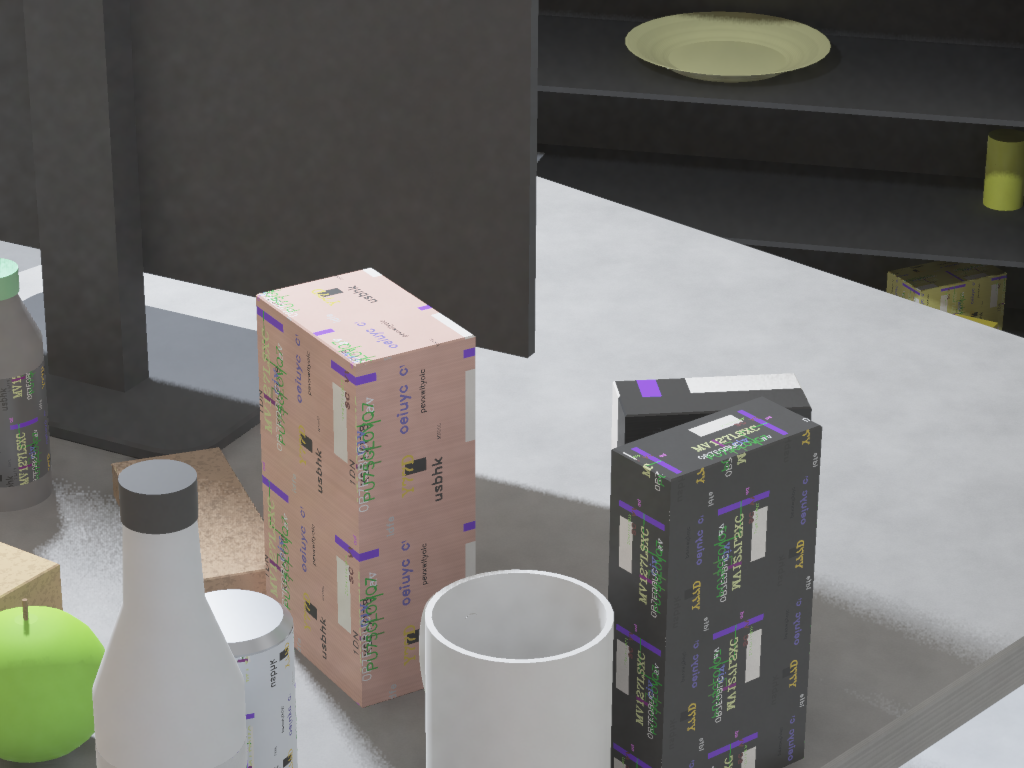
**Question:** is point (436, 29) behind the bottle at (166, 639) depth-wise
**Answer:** Yes

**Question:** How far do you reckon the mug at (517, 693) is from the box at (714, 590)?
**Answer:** That's roughly 0.11 m.

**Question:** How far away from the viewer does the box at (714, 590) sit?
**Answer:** Close to 1.26 m.

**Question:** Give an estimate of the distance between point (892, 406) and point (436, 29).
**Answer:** It's about 0.38 m.

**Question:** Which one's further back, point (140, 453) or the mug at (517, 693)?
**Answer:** Point (140, 453), by depth.

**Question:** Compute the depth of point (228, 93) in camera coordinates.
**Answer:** Maybe 1.60 m.

